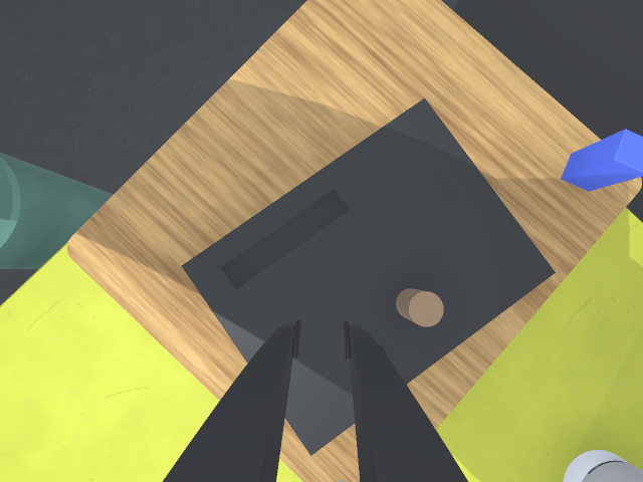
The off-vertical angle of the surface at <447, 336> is 90°.
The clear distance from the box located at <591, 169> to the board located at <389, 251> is 2.2 inches.
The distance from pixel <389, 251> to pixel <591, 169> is 5.9 inches.
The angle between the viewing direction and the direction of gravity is 5°.
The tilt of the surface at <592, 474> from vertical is 1°.
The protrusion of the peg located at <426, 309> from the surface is 1.3 inches.
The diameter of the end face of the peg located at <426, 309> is 0.8 inches.
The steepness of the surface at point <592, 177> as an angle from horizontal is 90°.
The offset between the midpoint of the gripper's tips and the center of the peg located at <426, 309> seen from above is 2.5 inches.
